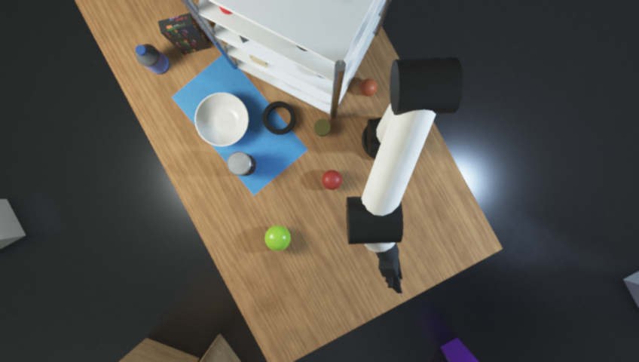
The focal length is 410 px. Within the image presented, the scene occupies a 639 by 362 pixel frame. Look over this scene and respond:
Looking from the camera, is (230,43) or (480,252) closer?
(230,43)

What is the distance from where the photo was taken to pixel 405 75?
2.465 feet

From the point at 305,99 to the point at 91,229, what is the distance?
1.419 metres

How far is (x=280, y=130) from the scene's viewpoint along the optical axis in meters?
1.345

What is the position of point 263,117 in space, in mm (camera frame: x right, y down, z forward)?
(-182, -207, 1346)

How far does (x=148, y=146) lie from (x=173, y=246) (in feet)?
1.708

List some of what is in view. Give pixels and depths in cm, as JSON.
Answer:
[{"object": "cylinder", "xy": [322, 127], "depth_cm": 133.2}, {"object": "bowl", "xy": [221, 119], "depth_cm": 136.7}, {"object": "box", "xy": [184, 33], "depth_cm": 121.9}]

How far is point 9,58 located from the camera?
210.2cm

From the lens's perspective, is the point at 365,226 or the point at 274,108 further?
the point at 274,108

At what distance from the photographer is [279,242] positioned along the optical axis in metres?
1.293

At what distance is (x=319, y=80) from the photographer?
107.5 cm

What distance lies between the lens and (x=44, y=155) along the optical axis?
2095mm

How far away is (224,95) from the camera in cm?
133.0

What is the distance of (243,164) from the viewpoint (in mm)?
1259

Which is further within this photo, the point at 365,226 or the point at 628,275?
the point at 628,275

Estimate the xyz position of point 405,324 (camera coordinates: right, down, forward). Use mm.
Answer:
(431, 718, 2071)

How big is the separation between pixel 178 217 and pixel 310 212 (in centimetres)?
99.1

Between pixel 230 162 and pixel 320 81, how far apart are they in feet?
1.269
